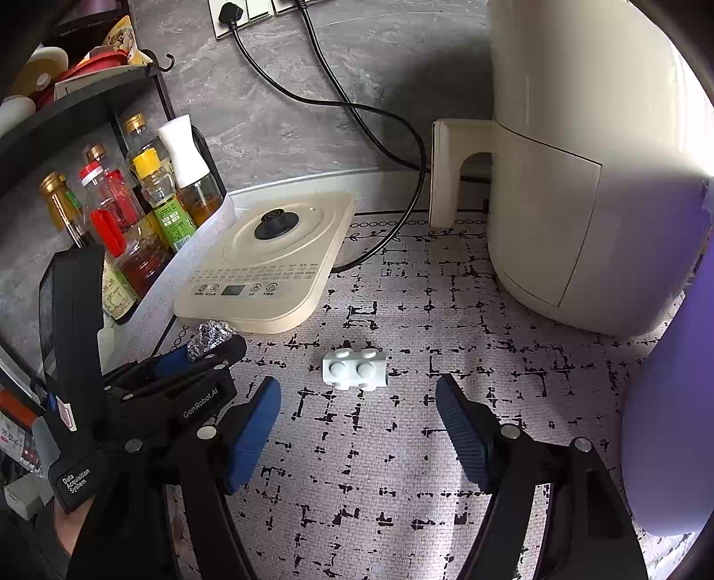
**distance camera the white brick located at (355, 369)**
17.1 cm.

**What's the length of the vector from pixel (537, 292) to the white brick located at (355, 369)?**
14.4 cm.

**Looking at this photo, what's the depth of pixel (321, 144)?**
31.8 cm.

**hey which is further back, pixel (537, 292) or pixel (145, 160)**
Pixel (145, 160).

**From where this photo was taken, how far away is pixel (474, 142)?**
18.4 cm.

**Report the depth value at pixel (578, 417).**
12.9 cm.

